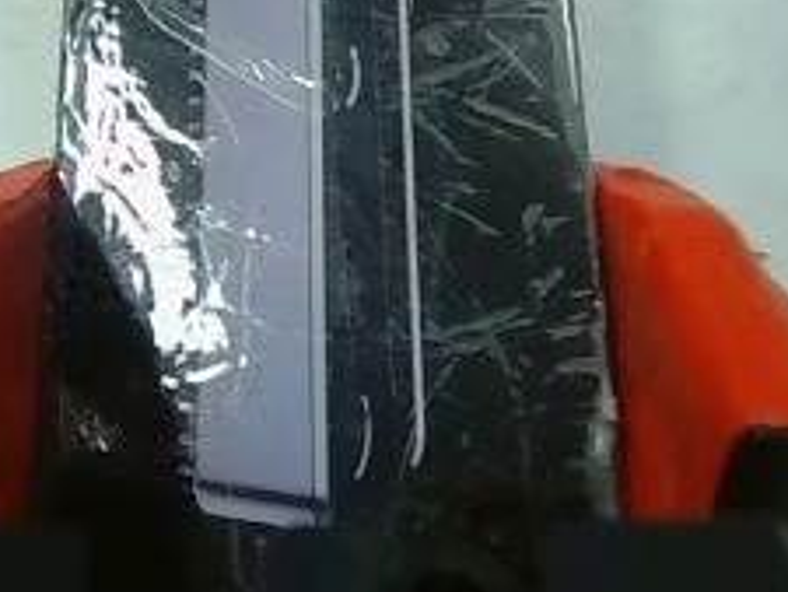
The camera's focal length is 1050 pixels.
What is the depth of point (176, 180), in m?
0.11
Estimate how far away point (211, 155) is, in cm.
11.3
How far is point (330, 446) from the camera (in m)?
0.10
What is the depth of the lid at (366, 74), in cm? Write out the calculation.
True size ≈ 5.6 cm
Edges: (65, 91), (572, 64)
Apparent size = √((572 - 65)² + (91 - 64)²) = 508 px
Distance from the camera = focal length × true size / apparent size = 1050 × 5.6 / 508 = 11.6 cm
